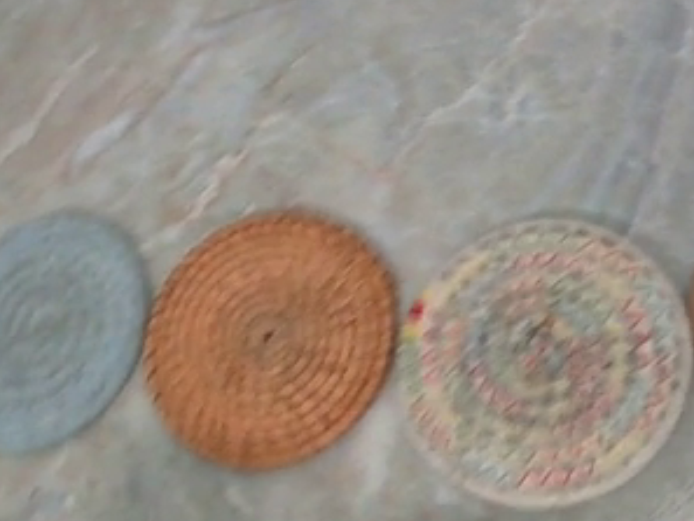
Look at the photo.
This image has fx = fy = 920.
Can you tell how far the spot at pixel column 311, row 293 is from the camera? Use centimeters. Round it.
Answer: Around 36cm.
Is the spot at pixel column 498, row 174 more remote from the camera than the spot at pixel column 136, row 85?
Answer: No
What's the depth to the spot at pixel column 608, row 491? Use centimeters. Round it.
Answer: The spot at pixel column 608, row 491 sits about 30cm away.
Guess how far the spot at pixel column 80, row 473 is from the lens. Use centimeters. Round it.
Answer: Maybe 37cm.
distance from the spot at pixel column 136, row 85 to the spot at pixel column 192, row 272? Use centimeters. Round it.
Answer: About 11cm, straight-line.
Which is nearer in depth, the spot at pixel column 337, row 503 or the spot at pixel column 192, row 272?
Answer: The spot at pixel column 337, row 503 is closer.
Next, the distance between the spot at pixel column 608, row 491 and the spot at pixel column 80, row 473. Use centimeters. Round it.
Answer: Somewhere around 21cm.
